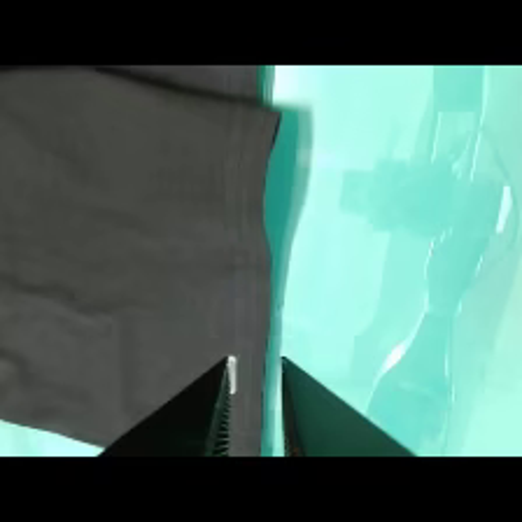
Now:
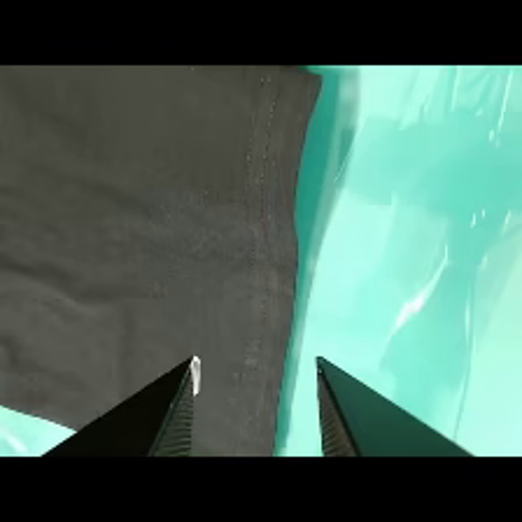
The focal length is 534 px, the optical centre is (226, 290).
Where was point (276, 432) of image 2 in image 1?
[262, 431]
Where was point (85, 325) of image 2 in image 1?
[87, 338]
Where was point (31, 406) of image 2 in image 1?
[37, 422]
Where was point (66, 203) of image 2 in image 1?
[70, 227]
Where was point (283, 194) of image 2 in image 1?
[254, 204]
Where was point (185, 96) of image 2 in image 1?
[170, 128]
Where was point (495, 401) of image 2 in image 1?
[453, 381]
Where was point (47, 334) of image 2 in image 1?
[53, 350]
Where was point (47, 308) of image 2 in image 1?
[53, 326]
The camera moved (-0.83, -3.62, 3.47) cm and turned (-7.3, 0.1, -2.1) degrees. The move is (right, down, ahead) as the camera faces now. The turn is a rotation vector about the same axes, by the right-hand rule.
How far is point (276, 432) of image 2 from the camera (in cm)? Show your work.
In image 1: (262, 431)
Lens distortion: small
Without the rotation = (262, 431) rotated by (7.3, -0.1, 2.1) degrees = (256, 361)
Parallax in y = 361 − 432 = -71 px
Pixels from centre = 361 − 290 = 71 px
Depth = (focal length × move down − pixels from centre × move ahead) ÷ parallax = (534 × (-3.62) − 71 × 3.47) ÷ (-71) = (-1933.08 − 246.37) ÷ (-71) = -2179.45 ÷ (-71) = 30.7 cm
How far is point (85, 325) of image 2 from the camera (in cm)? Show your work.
In image 1: (87, 338)
Lens distortion: small
Without the rotation = (87, 338) rotated by (7.3, -0.1, 2.1) degrees = (86, 265)
Parallax in y = 265 − 325 = -60 px
Pixels from centre = 265 − 290 = -25 px
Depth = (focal length × move down − pixels from centre × move ahead) ÷ parallax = (534 × (-3.62) − (-25) × 3.47) ÷ (-60) = (-1933.08 − (-86.75)) ÷ (-60) = -1846.33 ÷ (-60) = 30.8 cm
